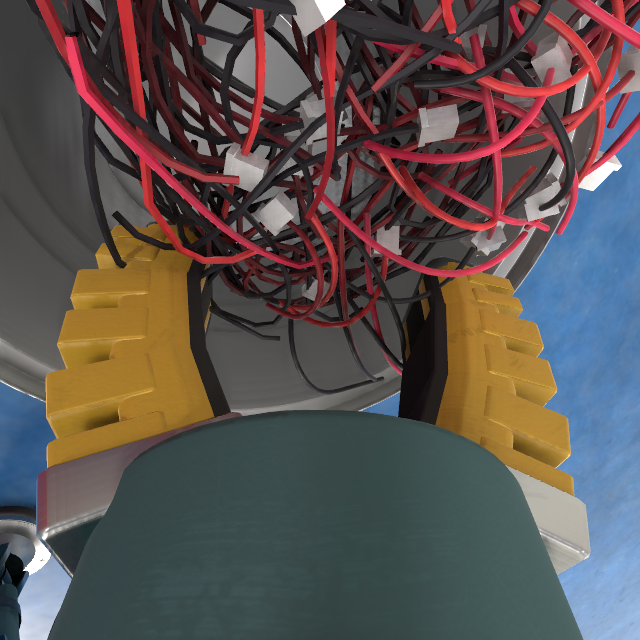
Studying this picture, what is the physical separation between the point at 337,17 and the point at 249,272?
0.231 ft

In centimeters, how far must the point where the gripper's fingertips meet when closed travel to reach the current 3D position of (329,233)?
21.9

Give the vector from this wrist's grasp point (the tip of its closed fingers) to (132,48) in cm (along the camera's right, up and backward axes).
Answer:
(-2.5, 3.3, 6.2)

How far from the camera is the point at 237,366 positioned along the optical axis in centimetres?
20.8

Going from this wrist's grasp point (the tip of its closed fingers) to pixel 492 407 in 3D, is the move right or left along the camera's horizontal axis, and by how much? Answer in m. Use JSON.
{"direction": "right", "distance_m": 0.035}

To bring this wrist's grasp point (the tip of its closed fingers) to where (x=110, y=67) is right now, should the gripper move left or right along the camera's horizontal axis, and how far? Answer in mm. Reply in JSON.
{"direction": "left", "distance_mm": 32}

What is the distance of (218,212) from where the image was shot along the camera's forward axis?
97 millimetres

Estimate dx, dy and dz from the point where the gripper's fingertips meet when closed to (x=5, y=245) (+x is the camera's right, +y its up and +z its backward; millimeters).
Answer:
(-133, 26, -49)

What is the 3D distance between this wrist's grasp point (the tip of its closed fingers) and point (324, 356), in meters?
0.102

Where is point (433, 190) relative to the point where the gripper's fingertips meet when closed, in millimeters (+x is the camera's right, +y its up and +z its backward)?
(74, 76, -128)

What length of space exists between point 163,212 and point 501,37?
0.247ft

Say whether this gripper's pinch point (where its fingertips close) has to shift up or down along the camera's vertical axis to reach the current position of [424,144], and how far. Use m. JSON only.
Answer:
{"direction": "up", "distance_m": 0.035}

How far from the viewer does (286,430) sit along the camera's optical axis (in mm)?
45

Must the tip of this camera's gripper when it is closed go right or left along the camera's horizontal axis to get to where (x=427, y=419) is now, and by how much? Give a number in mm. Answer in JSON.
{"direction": "right", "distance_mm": 22}

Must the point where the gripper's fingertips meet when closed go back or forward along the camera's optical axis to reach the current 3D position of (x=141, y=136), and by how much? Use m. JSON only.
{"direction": "back", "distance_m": 0.055}

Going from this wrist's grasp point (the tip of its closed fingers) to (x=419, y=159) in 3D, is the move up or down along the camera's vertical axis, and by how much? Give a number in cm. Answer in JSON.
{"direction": "up", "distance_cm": 2.6}

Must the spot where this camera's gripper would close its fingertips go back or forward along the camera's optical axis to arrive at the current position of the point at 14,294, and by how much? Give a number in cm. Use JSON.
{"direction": "forward", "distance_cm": 3.9}

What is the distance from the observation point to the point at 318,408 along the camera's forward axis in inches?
7.61

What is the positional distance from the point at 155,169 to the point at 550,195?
0.301ft

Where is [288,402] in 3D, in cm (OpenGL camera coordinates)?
(-1.5, -4.0, -19.0)
